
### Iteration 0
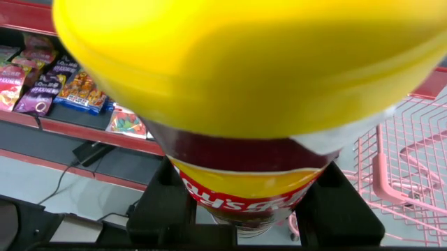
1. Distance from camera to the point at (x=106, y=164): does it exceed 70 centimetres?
yes
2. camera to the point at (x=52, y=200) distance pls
106.7 centimetres

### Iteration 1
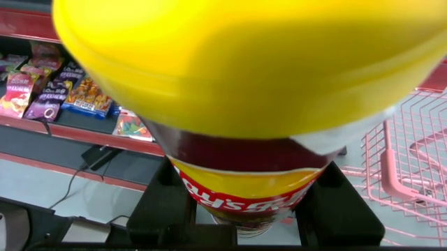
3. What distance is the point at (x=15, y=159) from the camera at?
112.4 centimetres
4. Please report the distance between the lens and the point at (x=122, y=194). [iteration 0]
107.1 centimetres

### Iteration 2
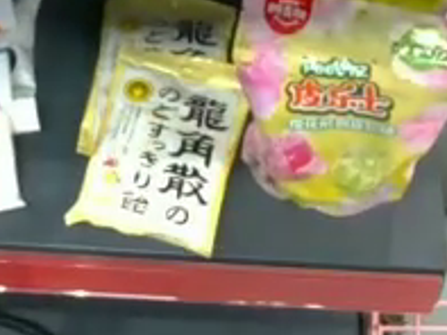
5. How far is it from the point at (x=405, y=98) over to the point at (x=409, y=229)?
15.5 centimetres
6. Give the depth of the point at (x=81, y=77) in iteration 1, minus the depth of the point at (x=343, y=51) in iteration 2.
22.3 centimetres
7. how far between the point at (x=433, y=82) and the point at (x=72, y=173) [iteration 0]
130.9 centimetres

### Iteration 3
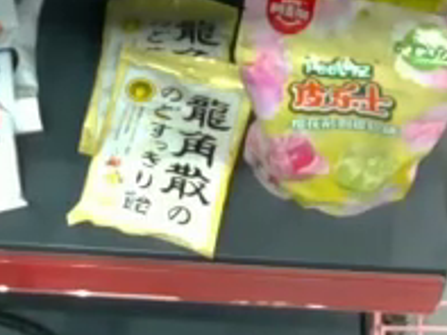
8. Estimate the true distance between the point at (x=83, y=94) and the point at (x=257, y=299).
25.8 centimetres
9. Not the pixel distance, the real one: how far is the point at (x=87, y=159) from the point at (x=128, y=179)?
5.7 centimetres

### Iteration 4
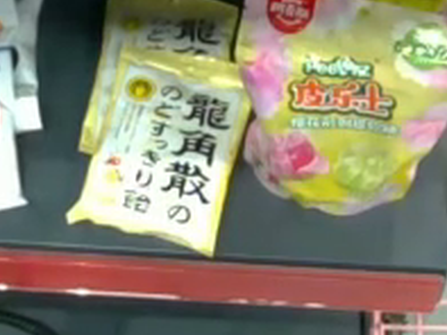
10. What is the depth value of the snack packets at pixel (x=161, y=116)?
67.9 centimetres
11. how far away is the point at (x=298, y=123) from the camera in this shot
59.9 centimetres
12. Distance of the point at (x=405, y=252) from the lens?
65.7 centimetres

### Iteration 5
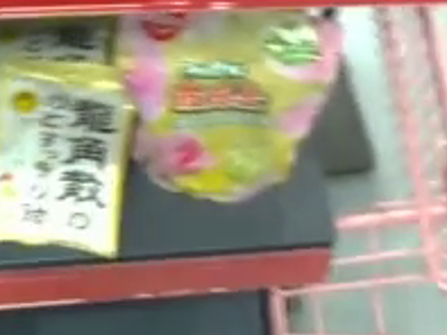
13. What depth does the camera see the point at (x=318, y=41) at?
57.0 centimetres
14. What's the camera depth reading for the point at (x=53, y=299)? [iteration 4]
102.3 centimetres
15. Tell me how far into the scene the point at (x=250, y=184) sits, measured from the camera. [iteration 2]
67.6 centimetres
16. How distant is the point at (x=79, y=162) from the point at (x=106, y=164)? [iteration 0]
11.7 centimetres
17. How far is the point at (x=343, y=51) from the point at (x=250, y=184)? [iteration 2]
17.3 centimetres
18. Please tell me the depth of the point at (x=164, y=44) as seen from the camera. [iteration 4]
72.5 centimetres
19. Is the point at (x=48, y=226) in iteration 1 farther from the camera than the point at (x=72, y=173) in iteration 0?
no
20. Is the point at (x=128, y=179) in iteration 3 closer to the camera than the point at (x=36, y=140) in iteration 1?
yes
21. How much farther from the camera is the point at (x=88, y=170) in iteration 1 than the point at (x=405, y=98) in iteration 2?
50.3 centimetres
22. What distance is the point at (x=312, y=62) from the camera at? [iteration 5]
57.4 centimetres
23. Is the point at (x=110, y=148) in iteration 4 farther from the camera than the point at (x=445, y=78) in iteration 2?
yes
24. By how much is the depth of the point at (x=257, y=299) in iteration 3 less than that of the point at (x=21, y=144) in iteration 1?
43.4 centimetres
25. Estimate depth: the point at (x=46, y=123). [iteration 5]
68.6 centimetres
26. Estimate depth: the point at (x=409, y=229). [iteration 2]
66.7 centimetres
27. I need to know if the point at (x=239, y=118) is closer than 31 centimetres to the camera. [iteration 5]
no
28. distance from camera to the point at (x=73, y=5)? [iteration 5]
31.4 centimetres
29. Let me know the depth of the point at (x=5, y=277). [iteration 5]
65.3 centimetres
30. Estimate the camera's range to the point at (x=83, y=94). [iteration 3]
71.6 centimetres
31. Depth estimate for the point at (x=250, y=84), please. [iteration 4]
59.1 centimetres
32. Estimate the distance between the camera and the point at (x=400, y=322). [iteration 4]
106.3 centimetres
